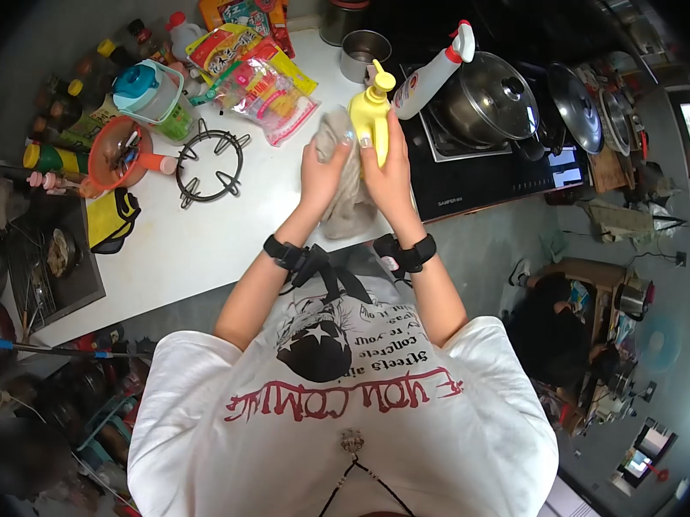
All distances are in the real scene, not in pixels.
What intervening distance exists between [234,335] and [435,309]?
289 mm

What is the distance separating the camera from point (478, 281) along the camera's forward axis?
150.6 cm

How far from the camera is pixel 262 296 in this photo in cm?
34.9

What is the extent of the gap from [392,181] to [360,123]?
0.117 metres

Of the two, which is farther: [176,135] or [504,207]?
[504,207]

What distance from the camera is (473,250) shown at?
1.475 meters

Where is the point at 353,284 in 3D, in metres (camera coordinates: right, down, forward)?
(0.015, 0.046, 0.479)

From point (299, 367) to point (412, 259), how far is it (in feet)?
0.699

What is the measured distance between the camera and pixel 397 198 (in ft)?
1.110

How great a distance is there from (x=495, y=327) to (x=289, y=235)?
0.305 metres

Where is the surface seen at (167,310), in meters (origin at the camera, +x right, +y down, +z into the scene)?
(-0.982, 0.273, 1.212)

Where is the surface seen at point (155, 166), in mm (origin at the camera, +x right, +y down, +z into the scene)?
(-350, -178, 382)

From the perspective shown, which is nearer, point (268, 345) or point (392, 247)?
point (268, 345)

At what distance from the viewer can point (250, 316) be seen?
1.115 ft

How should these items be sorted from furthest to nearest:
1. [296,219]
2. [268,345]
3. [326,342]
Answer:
[296,219] → [268,345] → [326,342]

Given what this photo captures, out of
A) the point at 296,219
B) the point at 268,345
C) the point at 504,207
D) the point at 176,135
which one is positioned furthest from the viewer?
the point at 504,207

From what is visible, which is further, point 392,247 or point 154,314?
point 154,314

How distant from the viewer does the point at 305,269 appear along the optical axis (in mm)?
401

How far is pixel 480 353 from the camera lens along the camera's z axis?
281 mm

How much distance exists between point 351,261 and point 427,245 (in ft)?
1.795

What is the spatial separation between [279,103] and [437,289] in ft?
1.563

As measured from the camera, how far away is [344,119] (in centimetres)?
34.5

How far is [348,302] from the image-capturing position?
35.2 centimetres
